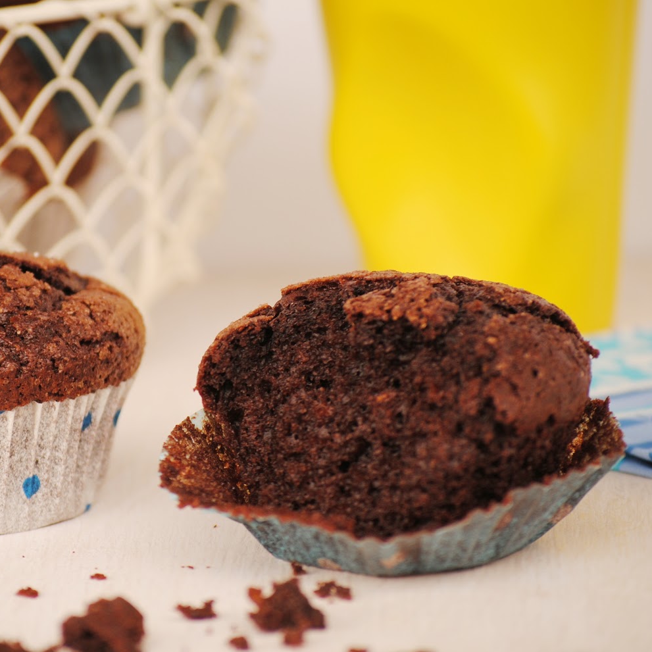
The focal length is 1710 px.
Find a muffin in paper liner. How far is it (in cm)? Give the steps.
Pixel: (372, 556)
Edge pixels: (164, 487), (558, 522)
Apparent span = sqrt((558 - 164)^2 + (522 - 487)^2) = 396 px
Actual span: about 6.9 cm
Depth = focal length * actual span / apparent span = 1710 * 6.9 / 396 = 29.8 cm
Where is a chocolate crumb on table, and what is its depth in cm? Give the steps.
Pixel: (286, 612)
Edge pixels: (249, 594), (325, 627)
Apparent span = sqrt((325 - 249)^2 + (627 - 594)^2) = 83 px
Actual span: about 1.4 cm
Depth = focal length * actual span / apparent span = 1710 * 1.4 / 83 = 28.8 cm
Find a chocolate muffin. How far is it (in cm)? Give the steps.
Pixel: (393, 404)
Edge pixels: (178, 427), (589, 379)
Apparent span = sqrt((589 - 178)^2 + (427 - 379)^2) = 414 px
Actual span: about 7.3 cm
Depth = focal length * actual span / apparent span = 1710 * 7.3 / 414 = 30.2 cm
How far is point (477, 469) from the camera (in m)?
0.291
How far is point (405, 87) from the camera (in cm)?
43.6
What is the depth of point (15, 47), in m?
0.397
